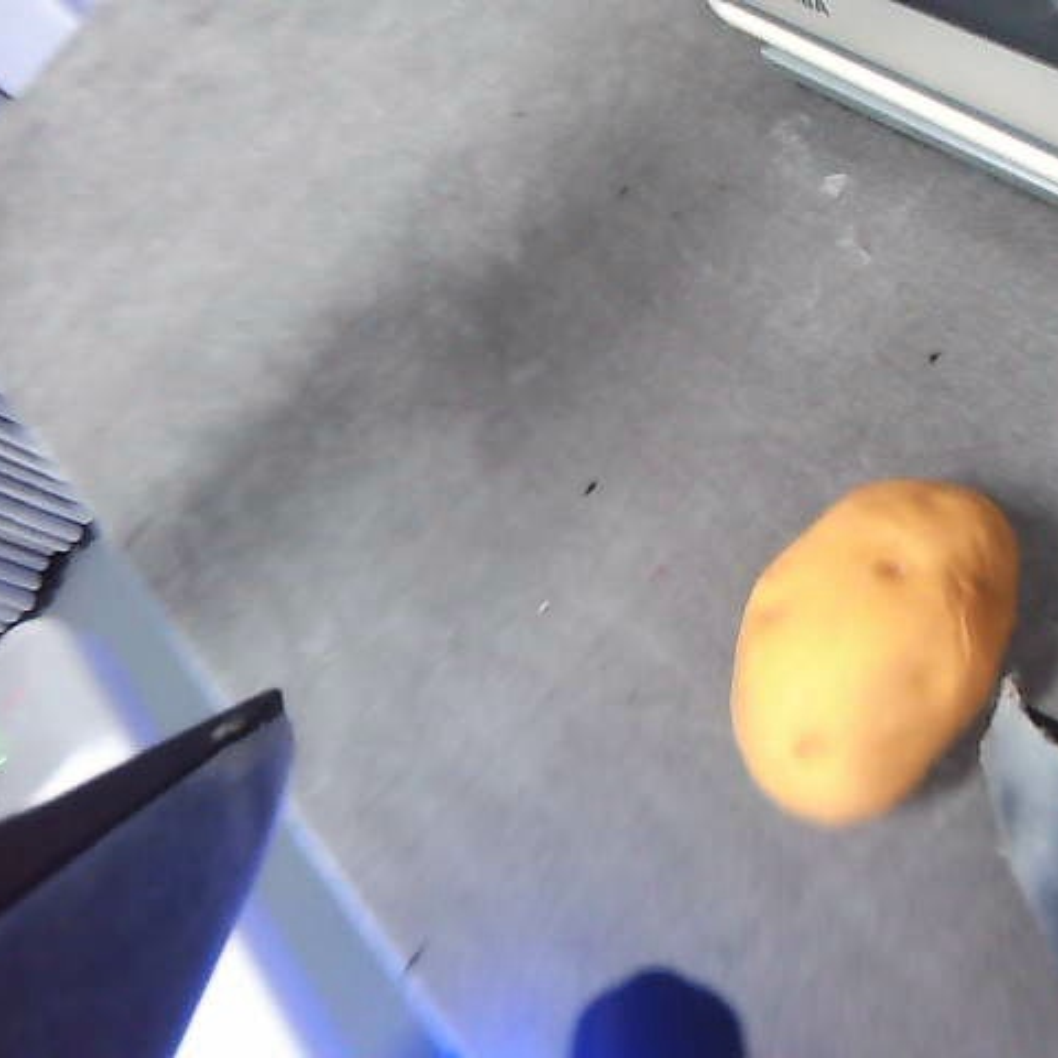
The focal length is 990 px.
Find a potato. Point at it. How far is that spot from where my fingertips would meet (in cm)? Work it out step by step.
Where the fingertips would meet: pixel (640, 717), depth ~ 13.4 cm
Potato: pixel (880, 618), depth ~ 24.0 cm
Forward = object depth - fingertip depth = 24.0 - 13.4 = 10.6 cm
Right of the fingertips ~ 5.8 cm
Down from the fingertips ~ -0.3 cm
Distance = sqrt(forward**2 + right**2 + down**2) = sqrt(10.6**2 + 5.8**2 + (-0.3)**2) = 12.1 cm
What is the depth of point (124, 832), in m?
0.079
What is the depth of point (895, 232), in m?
0.338
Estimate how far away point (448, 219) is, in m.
0.422
